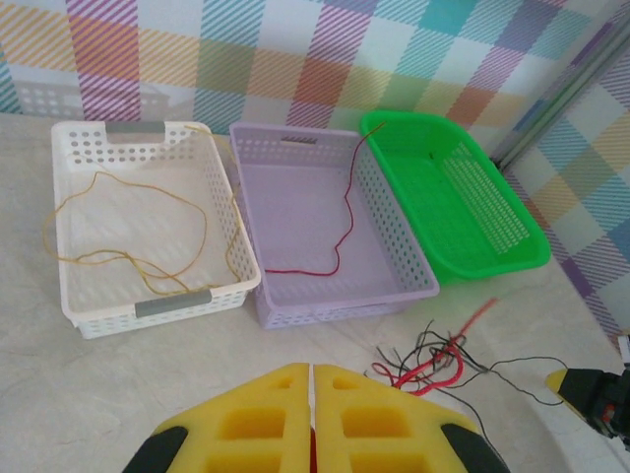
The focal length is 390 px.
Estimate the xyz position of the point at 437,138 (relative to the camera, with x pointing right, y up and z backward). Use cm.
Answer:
(27.5, 21.3, -82.8)

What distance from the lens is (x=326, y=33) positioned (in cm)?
62.6

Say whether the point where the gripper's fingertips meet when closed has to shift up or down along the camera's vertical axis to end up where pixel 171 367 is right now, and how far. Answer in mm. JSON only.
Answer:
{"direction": "down", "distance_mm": 117}

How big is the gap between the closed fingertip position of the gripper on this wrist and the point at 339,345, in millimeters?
462

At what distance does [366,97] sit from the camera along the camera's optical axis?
751 millimetres

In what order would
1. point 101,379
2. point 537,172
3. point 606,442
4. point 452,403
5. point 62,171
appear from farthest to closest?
1. point 537,172
2. point 606,442
3. point 452,403
4. point 62,171
5. point 101,379

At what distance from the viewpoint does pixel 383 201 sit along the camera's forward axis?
2.163ft

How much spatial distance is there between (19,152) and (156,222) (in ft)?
0.751

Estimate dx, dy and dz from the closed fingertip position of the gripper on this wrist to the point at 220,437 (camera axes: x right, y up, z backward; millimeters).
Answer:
(-16, 2, 29)

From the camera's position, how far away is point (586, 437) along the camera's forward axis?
0.573 metres

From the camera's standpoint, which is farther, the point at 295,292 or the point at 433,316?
the point at 433,316

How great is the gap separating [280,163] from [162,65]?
0.246m

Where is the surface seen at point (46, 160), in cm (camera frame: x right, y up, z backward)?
(-39.1, 11.6, -56.9)

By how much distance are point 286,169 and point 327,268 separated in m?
0.213

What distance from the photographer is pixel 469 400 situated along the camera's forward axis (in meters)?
0.549

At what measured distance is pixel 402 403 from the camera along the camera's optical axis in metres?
0.071

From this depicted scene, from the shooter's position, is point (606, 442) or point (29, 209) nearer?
point (29, 209)

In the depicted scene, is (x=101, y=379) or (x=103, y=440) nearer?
(x=103, y=440)

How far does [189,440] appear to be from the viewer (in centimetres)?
6.0

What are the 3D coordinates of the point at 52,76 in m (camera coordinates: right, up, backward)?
(-0.391, 0.246, -0.582)

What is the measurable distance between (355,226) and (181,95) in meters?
0.375

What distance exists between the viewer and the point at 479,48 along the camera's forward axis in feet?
2.362

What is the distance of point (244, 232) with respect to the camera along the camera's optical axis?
497 millimetres

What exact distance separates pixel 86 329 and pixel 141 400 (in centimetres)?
9.9

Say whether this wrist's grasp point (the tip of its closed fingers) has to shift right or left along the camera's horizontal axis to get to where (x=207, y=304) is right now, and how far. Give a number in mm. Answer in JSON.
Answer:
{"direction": "left", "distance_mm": 125}

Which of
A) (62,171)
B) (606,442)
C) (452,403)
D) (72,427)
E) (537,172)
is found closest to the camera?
(72,427)

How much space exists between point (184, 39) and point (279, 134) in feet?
0.659
